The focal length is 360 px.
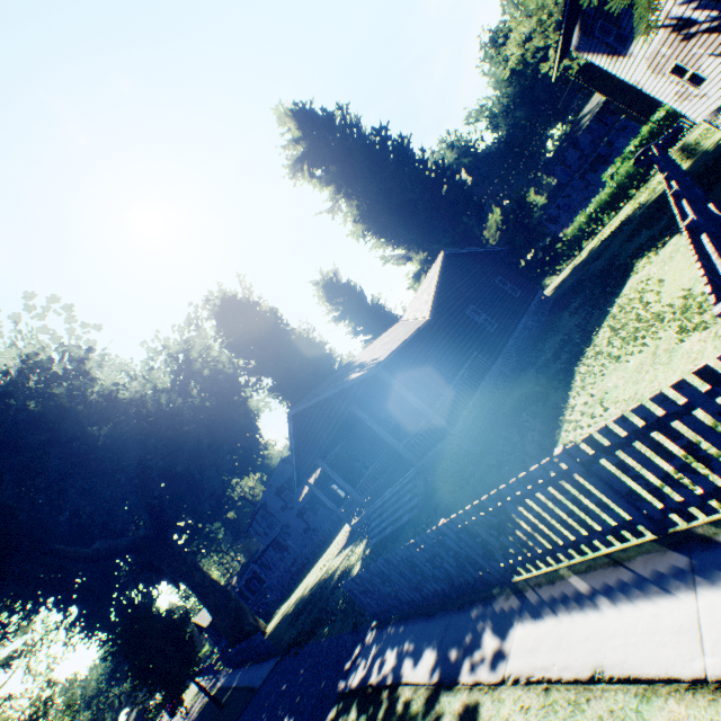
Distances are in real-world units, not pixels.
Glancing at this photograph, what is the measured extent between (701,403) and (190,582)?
34.3 meters

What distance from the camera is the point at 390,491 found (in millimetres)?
15656

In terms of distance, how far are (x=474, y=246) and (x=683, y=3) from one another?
13.2 metres

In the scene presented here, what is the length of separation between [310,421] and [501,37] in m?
103

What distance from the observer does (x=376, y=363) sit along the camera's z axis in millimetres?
12523

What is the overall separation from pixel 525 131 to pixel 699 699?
9310cm

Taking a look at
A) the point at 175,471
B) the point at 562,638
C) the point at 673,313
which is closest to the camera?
the point at 562,638

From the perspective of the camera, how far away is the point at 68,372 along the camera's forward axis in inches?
922

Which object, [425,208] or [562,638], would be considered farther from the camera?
[425,208]

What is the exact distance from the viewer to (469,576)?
5.93 meters

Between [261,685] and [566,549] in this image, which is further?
[261,685]

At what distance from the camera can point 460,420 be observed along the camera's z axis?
12867mm

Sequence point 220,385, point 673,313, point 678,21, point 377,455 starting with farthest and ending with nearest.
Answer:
point 220,385 → point 377,455 → point 678,21 → point 673,313

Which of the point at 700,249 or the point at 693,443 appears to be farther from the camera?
the point at 700,249

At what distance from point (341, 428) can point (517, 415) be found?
849 cm

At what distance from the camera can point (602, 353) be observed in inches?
353

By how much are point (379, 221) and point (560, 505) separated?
25095mm

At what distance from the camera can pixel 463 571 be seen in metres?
5.95

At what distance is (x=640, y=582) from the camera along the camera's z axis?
11.5ft

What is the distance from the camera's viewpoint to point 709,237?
4656 mm

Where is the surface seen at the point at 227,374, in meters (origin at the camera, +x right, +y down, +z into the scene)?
(-9.28, 0.98, 25.06)

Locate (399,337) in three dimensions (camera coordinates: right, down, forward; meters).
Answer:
(1.65, -0.98, 15.34)

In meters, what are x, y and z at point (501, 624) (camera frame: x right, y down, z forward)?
(1.88, 3.50, 4.78)
